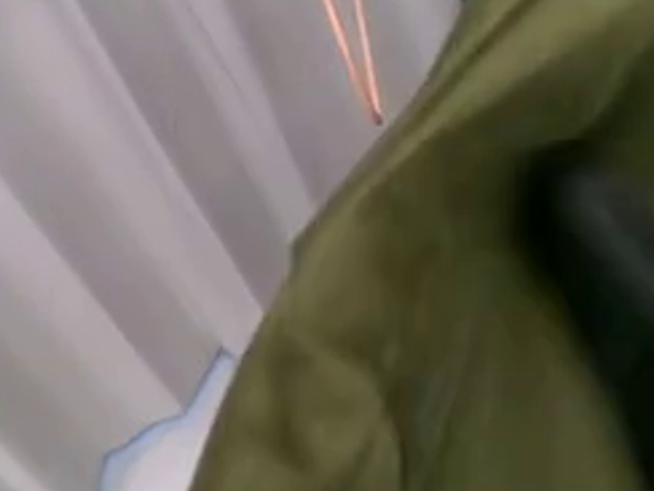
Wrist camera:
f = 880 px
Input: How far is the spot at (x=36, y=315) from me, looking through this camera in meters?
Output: 1.22
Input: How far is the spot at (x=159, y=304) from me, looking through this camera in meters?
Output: 1.36
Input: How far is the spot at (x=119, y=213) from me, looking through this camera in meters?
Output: 1.24
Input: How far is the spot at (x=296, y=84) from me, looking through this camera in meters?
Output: 1.37
